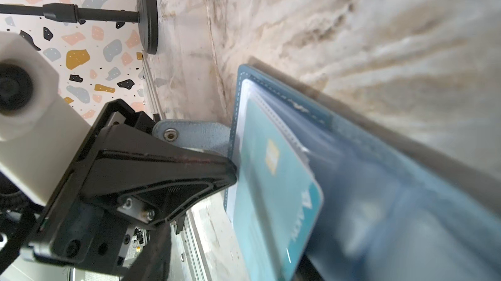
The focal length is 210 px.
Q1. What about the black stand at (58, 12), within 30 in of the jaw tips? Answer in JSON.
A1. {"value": true}

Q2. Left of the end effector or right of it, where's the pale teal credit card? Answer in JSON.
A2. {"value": "right"}

